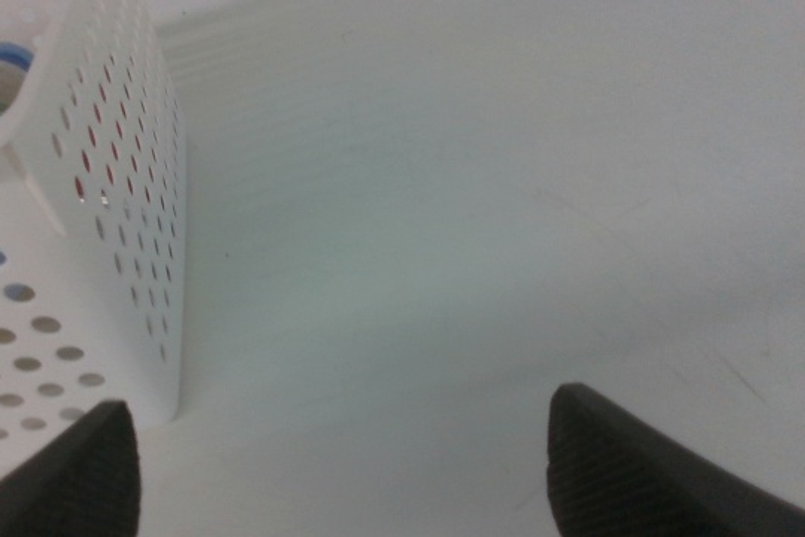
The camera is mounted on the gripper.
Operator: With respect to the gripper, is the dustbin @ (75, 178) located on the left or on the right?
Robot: Left.
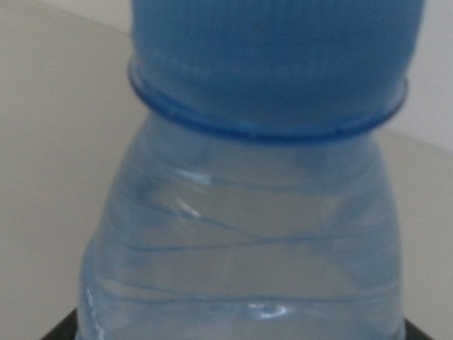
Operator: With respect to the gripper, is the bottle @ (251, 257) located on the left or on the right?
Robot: Right.
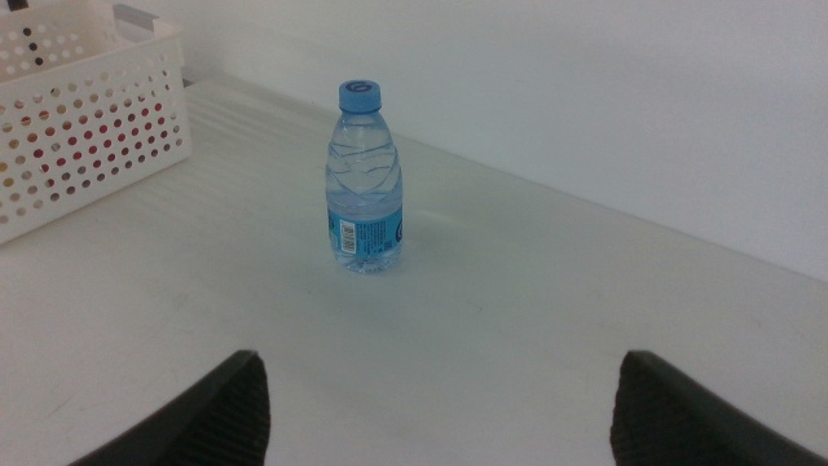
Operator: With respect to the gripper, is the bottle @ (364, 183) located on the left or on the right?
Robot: Left.
